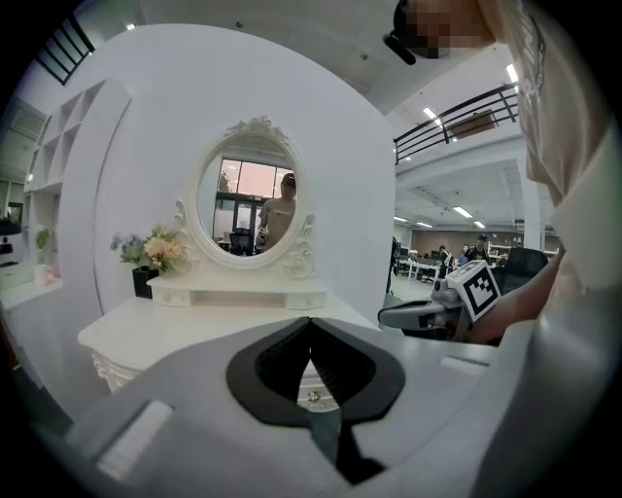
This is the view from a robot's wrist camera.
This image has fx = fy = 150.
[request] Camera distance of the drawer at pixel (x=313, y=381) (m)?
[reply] About 0.30 m.
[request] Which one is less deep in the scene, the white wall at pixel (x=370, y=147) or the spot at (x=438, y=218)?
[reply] The white wall at pixel (x=370, y=147).
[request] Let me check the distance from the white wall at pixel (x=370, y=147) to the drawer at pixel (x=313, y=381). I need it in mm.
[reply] About 1234 mm.
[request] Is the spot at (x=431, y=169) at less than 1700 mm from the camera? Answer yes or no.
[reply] No.
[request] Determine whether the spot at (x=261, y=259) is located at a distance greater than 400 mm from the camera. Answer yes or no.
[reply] Yes.
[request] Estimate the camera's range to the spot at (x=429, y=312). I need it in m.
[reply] About 0.18 m.
